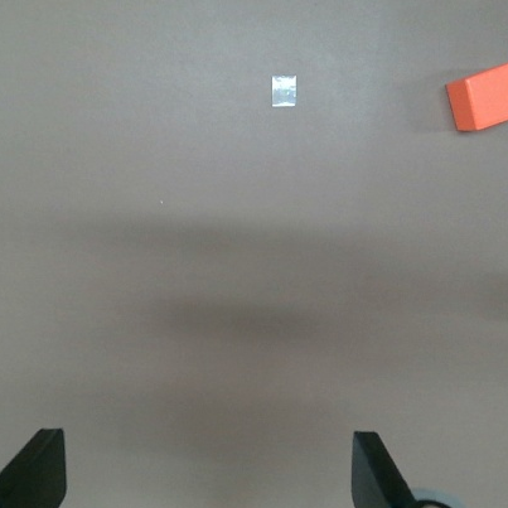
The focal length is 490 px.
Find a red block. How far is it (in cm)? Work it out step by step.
Pixel: (487, 97)
Edges: (479, 72), (496, 123)
Size in pixels = sqrt((496 - 479)**2 + (123 - 72)**2) = 54 px
True size ~ 4.9 cm
Distance from the camera = focal length * true size / size in pixels = 490 * 4.9 / 54 = 44.5 cm
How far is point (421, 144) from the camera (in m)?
0.499
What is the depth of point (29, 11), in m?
0.480
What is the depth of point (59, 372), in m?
0.570
